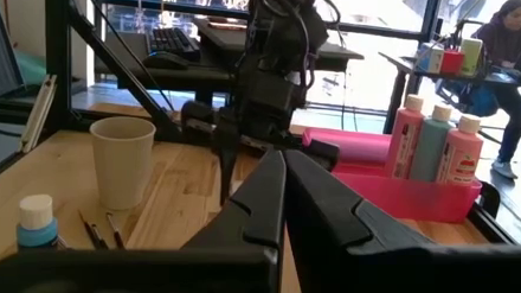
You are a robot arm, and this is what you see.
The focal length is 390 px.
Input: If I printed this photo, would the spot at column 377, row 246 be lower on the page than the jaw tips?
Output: Yes.
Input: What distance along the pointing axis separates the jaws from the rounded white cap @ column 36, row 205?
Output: Still 18.8 cm.
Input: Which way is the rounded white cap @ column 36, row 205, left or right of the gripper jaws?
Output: Left, judging by the image.
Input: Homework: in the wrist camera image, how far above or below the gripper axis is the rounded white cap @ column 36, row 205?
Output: 15.2 cm down.
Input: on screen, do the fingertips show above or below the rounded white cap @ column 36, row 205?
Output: The fingertips appear above the rounded white cap @ column 36, row 205 in the image.
